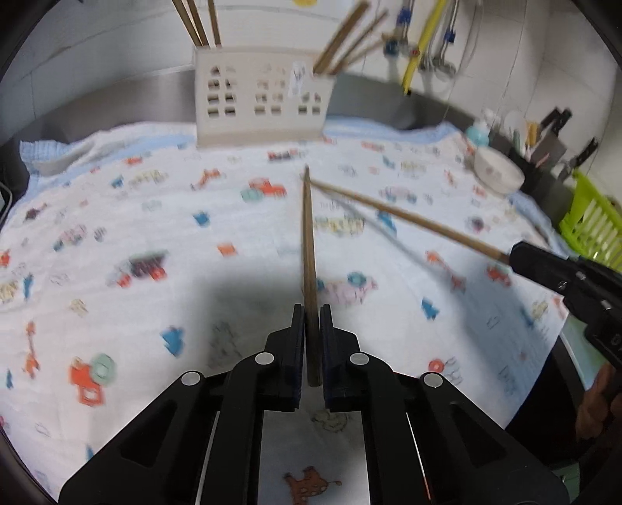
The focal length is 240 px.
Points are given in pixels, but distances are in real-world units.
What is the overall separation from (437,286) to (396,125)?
476 mm

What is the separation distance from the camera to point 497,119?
0.376m

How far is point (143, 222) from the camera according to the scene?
0.572ft

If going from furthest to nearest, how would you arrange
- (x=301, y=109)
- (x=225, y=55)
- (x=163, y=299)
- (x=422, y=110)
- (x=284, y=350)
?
1. (x=422, y=110)
2. (x=301, y=109)
3. (x=225, y=55)
4. (x=163, y=299)
5. (x=284, y=350)

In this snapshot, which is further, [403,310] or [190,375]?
[403,310]

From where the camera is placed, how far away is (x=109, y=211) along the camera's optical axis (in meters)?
0.174

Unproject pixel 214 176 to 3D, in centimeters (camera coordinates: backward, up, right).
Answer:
(-23.6, 8.1, -10.7)

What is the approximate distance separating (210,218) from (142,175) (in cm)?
13.5

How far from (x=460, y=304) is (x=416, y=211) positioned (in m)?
0.123

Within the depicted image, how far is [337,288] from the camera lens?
0.547 feet

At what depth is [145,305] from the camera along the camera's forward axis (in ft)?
0.419

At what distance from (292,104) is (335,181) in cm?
13.0

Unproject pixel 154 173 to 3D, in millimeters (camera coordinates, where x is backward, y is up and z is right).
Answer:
(-227, 92, -188)

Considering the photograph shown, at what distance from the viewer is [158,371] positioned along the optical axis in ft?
0.339

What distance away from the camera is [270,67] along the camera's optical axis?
0.225 metres

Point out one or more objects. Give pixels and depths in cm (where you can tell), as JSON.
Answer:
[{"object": "brown chopstick", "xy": [308, 241], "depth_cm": 18.3}, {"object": "green rack", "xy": [591, 222]}, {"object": "beige utensil holder", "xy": [260, 105], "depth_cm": 26.3}, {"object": "patterned cloth", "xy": [116, 233], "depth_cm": 16.0}]

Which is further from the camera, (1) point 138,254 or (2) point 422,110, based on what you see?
(2) point 422,110

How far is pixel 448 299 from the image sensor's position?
17.6 cm
